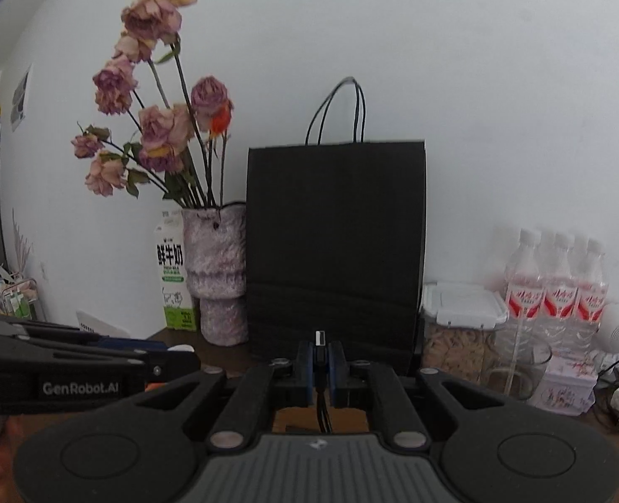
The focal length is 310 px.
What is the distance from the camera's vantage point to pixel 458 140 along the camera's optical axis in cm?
41.0

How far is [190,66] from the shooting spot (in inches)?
22.33

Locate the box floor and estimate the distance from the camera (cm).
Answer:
[298, 418], 32.2 cm

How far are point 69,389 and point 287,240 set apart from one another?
0.367 metres

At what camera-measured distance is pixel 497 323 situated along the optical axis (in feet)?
1.091

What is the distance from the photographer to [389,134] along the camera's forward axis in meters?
0.451

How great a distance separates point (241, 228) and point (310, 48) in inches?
13.45

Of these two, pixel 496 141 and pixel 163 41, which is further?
pixel 496 141

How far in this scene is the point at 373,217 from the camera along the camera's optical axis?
1.232 ft

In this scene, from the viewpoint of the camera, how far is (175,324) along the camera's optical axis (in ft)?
1.921

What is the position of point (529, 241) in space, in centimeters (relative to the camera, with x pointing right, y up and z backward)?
(31.0, 2.0, -36.1)

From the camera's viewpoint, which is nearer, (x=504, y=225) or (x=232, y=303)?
(x=504, y=225)

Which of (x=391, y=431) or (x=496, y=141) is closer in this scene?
(x=391, y=431)

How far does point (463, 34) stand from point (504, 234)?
33.1 centimetres

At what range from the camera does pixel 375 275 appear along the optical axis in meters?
0.387

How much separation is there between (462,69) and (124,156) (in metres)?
0.562

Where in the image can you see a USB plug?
(320,341)

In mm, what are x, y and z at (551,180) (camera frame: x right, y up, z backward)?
(365, 117, -359)

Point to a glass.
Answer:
(518, 370)

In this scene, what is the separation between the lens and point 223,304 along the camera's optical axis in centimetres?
51.2
